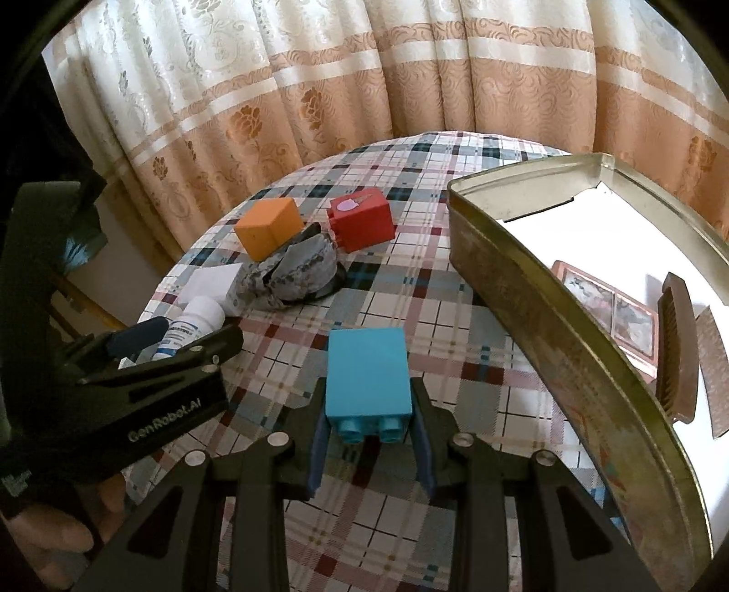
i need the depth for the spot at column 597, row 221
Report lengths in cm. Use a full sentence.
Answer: The spot at column 597, row 221 is at a depth of 16.2 centimetres.
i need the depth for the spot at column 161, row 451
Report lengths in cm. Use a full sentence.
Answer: The spot at column 161, row 451 is at a depth of 12.0 centimetres.
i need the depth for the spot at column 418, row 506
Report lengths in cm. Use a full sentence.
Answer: The spot at column 418, row 506 is at a depth of 9.5 centimetres.
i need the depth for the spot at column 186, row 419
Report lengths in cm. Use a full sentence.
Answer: The spot at column 186, row 419 is at a depth of 8.7 centimetres.
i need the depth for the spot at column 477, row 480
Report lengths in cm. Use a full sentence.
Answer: The spot at column 477, row 480 is at a depth of 5.9 centimetres.
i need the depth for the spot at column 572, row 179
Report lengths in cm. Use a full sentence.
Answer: The spot at column 572, row 179 is at a depth of 17.0 centimetres.
